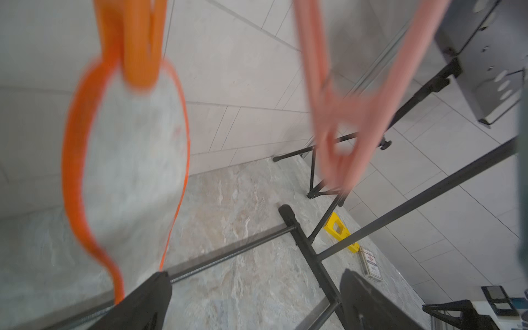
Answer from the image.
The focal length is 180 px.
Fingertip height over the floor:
0.27 m
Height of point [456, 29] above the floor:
0.46 m
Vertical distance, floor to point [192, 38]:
0.28 m
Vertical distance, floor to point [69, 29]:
0.25 m
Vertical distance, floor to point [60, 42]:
0.24 m
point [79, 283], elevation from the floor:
0.00 m
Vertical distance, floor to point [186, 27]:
0.29 m
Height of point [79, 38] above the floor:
0.25 m
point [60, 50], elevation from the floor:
0.23 m
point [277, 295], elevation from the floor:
0.00 m
